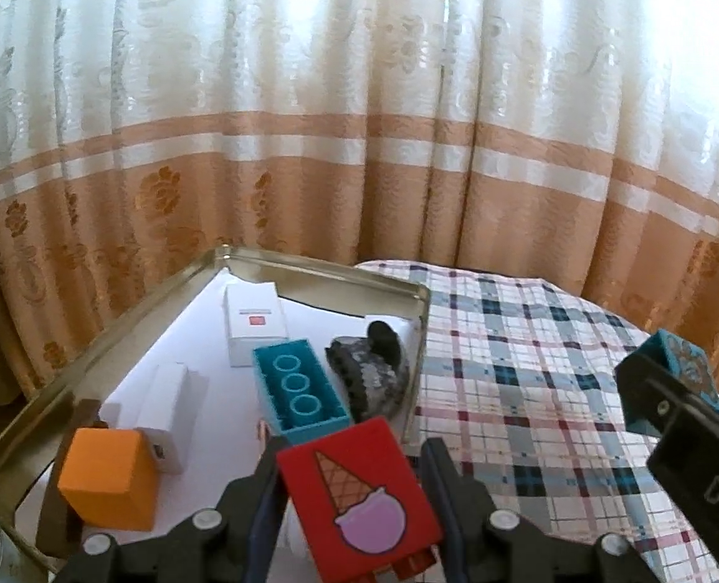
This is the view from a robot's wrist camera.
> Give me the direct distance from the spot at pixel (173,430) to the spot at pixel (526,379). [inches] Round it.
Around 10 inches
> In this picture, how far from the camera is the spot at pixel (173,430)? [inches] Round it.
Around 7 inches
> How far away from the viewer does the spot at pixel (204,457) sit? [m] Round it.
Around 0.19 metres
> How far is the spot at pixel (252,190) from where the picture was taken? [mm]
Around 468 millimetres
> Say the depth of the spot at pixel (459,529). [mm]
Around 69 millimetres
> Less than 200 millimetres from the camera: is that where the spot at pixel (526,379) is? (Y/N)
N
